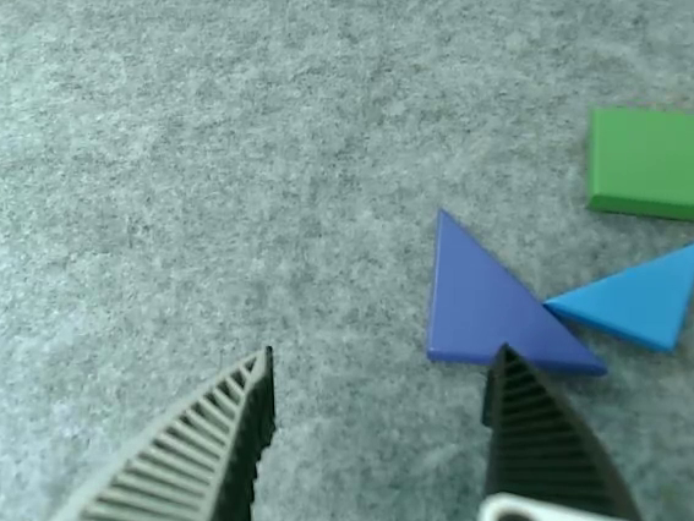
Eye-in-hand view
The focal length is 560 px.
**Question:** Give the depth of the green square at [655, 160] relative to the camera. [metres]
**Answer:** Approximately 0.152 m

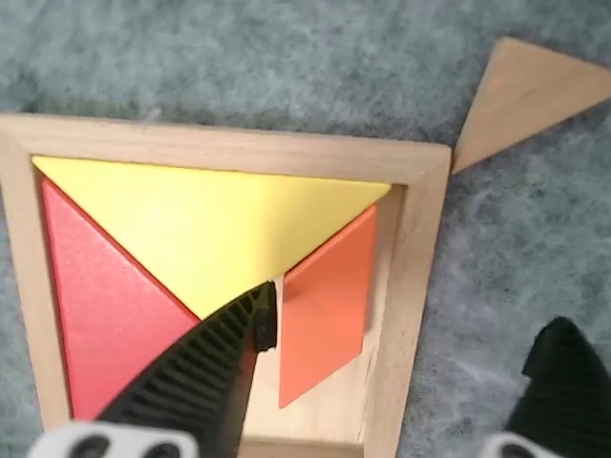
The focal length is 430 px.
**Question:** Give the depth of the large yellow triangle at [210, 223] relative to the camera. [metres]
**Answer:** Approximately 0.122 m

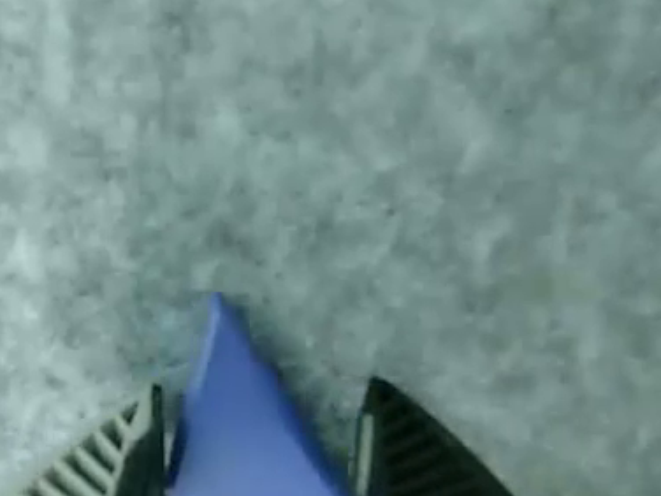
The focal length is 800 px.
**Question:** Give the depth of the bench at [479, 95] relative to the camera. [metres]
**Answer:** Approximately 0.097 m

